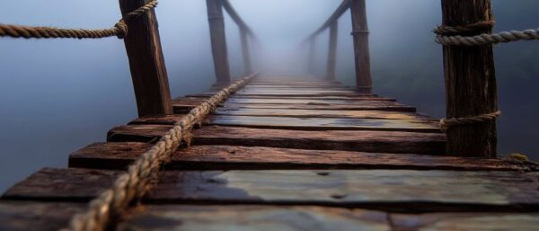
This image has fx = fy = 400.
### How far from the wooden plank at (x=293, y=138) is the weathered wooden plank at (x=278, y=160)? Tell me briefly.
Somewhere around 0.197 metres.

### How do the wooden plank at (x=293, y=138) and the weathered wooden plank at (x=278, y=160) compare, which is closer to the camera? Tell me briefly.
The closer one is the weathered wooden plank.

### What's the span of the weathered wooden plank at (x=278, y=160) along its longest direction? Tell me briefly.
Around 1.119 metres, longest side.

